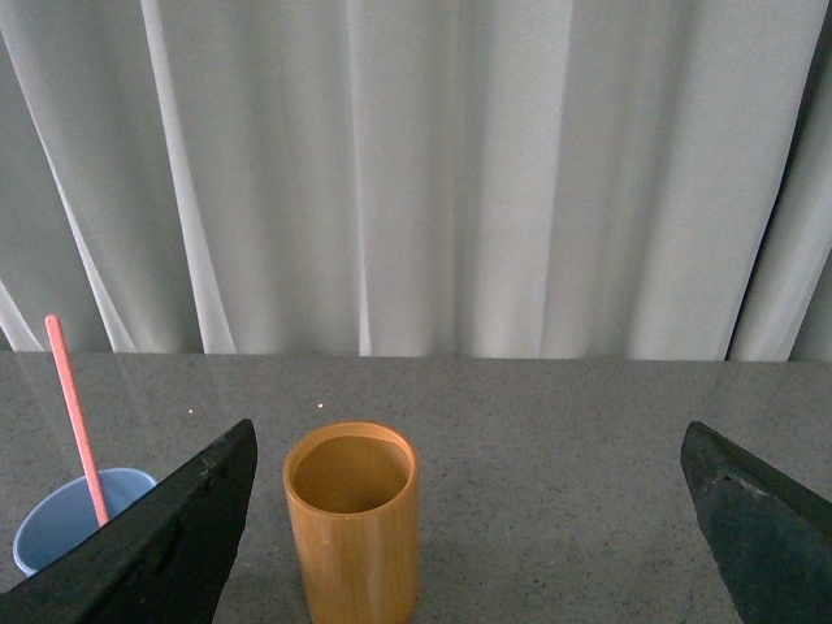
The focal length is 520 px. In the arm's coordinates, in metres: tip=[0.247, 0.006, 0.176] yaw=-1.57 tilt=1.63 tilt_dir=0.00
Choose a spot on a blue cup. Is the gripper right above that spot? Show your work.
Blue cup: pixel (61, 520)
Where the gripper would land: below the image
Error right in the image ≈ -0.245 m
Error up in the image ≈ 0.159 m
Image right, in the arm's axes = (cos(yaw), sin(yaw)) = (cos(-1.57), sin(-1.57)) = (0.001, -1.000)
Image up, in the arm's axes = (-sin(yaw), cos(yaw)) = (1.000, 0.001)
Move = error right * image right + error up * image up = -0.245 * (0.001, -1.000) + 0.159 * (1.000, 0.001) = (0.159, 0.245) m
Target = tip + move = (0.247, 0.006) + (0.159, 0.245) = (0.406, 0.251) m
Length of the move = sqrt(0.159^2 + 0.245^2) = 0.292 m
Lined up (within 0.02 m)? 0.292 >= 0.02, so no
